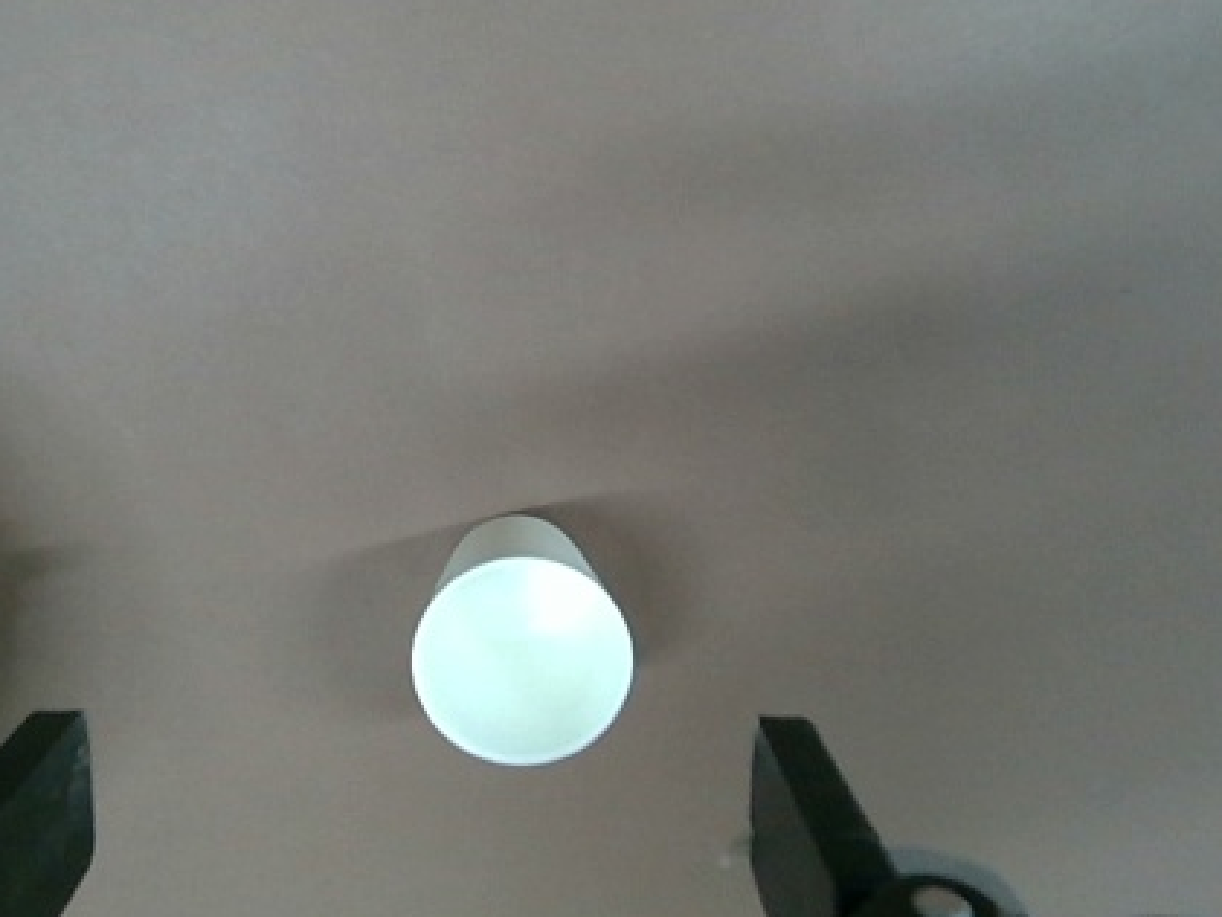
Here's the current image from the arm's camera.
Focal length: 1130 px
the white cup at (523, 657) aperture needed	3.1 in.
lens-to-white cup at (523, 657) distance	15.4 in.
